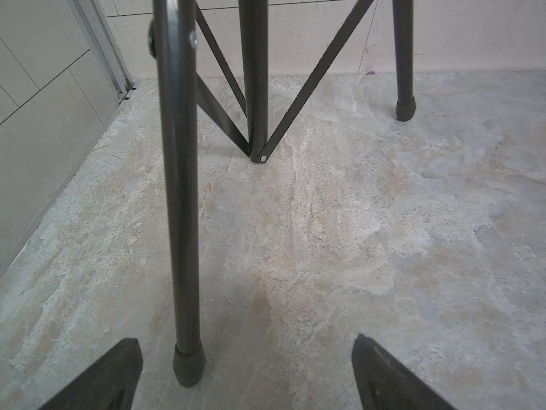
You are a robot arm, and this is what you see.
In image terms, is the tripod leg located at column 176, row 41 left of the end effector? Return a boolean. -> true
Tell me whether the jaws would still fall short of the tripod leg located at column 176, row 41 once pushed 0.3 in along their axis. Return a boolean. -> true
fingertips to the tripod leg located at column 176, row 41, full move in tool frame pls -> left 0.8 in, then up 4.0 in, then forward 0.8 in
